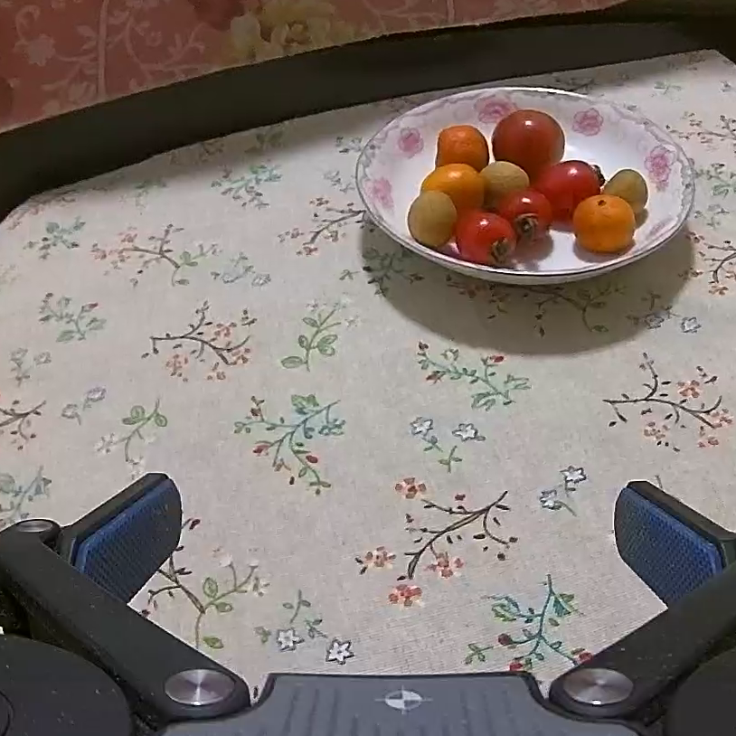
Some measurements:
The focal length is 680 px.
width of the large tomato at (527, 137)? Answer: ~4.0 cm
Find the distance between the plate and the camera. Answer: ~38.6 cm
Now find how far the floral cloth at (401, 452) is from the large tomato at (527, 137). Answer: ~19.2 cm
Which sits in front relative to the camera, the large tomato at (527, 137) or the floral cloth at (401, 452)? Answer: the floral cloth
